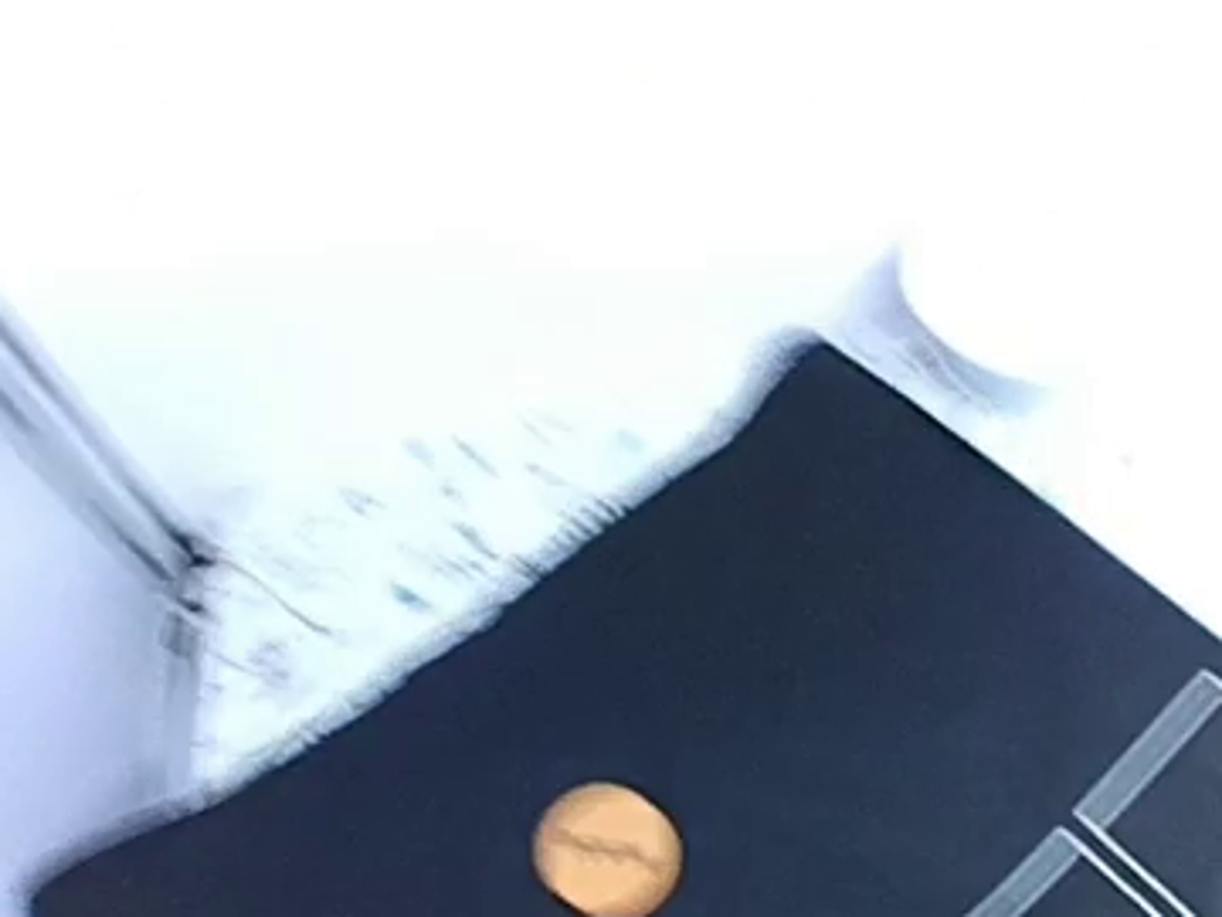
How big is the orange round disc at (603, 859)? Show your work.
Real size ~ 4.9 cm
Opposite edges: (572, 906), (644, 799)
Size in the image = sqrt((644 - 572)**2 + (906 - 799)**2) = 129 px
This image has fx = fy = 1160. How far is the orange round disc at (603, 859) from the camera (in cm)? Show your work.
Depth = focal length * real size / size in the image = 1160 * 4.9 / 129 = 44.1 cm
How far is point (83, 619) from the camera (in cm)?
51.1
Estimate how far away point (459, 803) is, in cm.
44.2
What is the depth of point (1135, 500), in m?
0.470
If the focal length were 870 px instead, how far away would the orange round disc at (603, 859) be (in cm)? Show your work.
Depth = focal length * real size / size in the image = 870 * 4.9 / 129 = 33.0 cm
